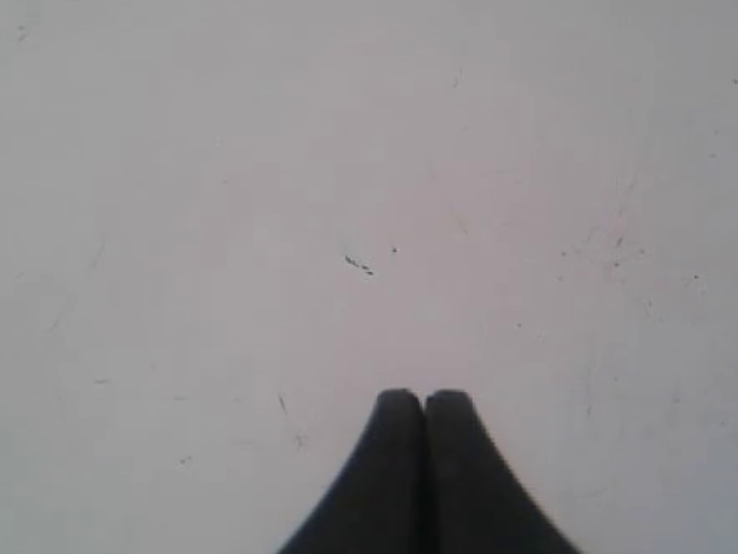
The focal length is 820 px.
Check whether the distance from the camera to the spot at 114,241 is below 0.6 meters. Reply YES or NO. YES.
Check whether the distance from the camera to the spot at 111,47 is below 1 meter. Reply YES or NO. YES.
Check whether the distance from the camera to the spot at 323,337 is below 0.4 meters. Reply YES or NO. YES.
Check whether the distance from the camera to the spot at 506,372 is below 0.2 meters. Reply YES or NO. NO.
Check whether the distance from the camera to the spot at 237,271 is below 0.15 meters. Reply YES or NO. NO.
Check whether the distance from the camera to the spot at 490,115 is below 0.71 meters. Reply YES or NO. YES.
